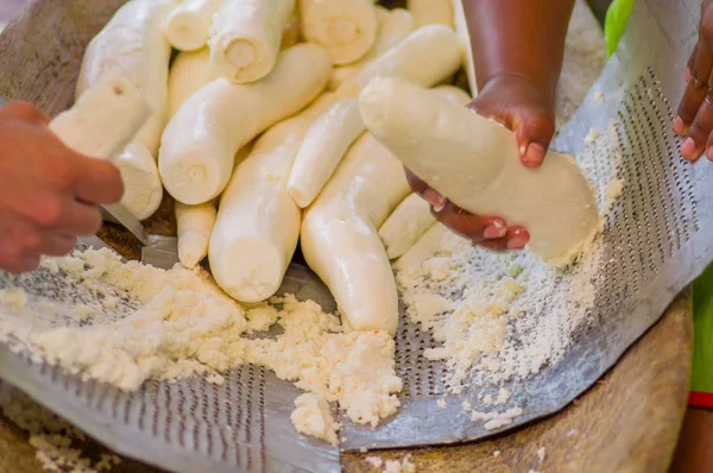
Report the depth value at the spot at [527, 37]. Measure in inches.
31.0
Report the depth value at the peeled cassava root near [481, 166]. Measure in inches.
26.0
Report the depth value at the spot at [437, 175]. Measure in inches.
25.9
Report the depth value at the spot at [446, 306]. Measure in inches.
31.0
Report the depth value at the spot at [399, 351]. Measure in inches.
29.9
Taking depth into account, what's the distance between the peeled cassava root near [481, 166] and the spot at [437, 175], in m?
0.028
